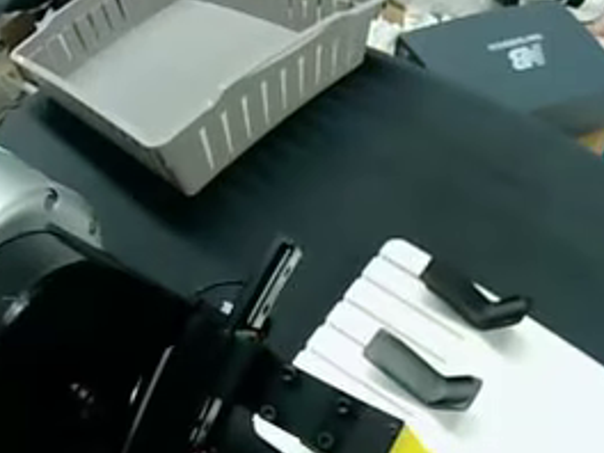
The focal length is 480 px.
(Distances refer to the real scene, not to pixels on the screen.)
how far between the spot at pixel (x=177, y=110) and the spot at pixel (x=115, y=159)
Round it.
0.07 m.
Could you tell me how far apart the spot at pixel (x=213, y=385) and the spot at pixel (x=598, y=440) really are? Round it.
0.24 m.
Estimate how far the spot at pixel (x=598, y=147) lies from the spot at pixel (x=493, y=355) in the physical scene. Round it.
0.67 m.
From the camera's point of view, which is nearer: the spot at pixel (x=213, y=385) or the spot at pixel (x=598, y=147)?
The spot at pixel (x=213, y=385).
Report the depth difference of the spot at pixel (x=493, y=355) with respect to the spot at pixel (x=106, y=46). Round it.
-0.29 m.
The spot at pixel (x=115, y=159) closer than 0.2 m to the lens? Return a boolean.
False
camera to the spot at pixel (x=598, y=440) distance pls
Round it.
0.23 m.
